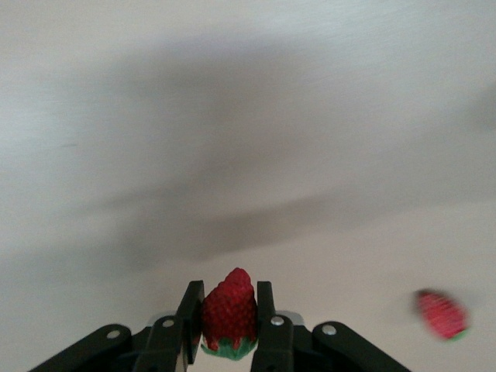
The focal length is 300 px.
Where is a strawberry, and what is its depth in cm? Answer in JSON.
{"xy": [445, 315], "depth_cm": 23.2}
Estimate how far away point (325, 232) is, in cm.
22.7
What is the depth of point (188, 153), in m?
0.208
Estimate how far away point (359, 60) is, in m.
0.176
